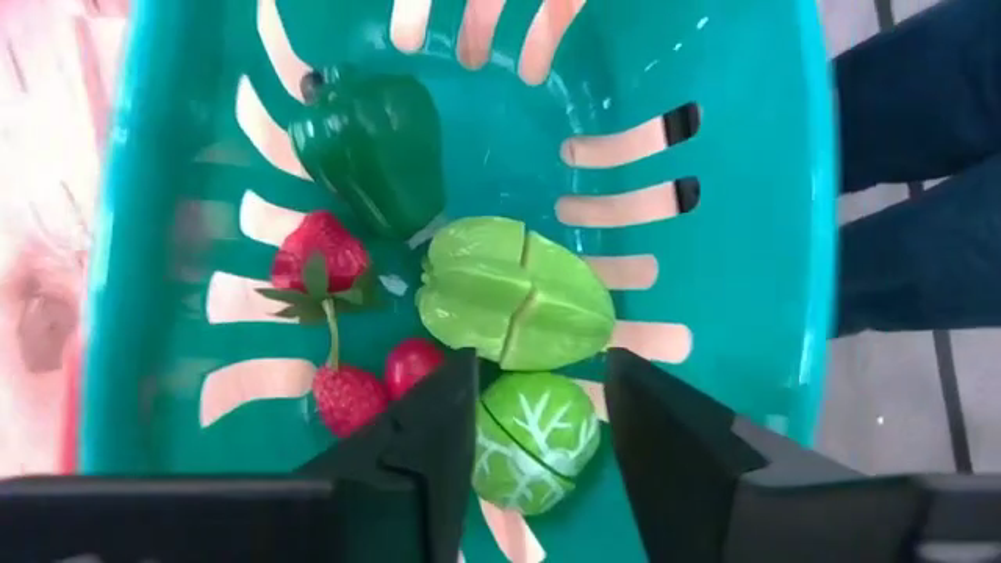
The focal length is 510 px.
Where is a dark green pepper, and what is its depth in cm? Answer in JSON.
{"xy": [368, 149], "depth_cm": 15.9}
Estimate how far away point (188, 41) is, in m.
0.09
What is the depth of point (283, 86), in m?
0.17
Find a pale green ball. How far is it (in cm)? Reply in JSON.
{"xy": [540, 446], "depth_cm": 17.1}
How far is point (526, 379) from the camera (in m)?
0.18
